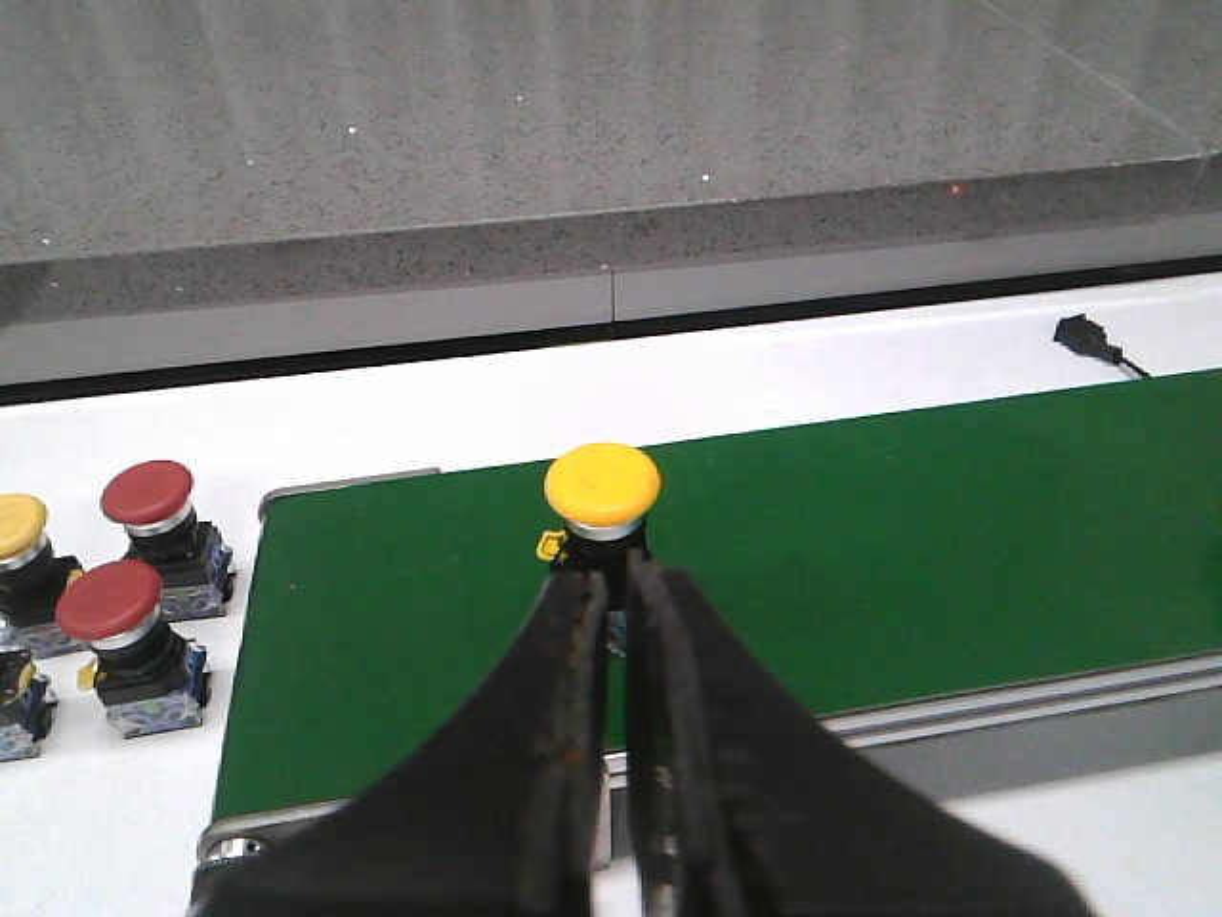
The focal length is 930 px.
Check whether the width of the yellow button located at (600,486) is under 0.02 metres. No.
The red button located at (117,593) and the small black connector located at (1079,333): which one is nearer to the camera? The red button.
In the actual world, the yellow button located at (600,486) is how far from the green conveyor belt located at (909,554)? 0.135 metres.
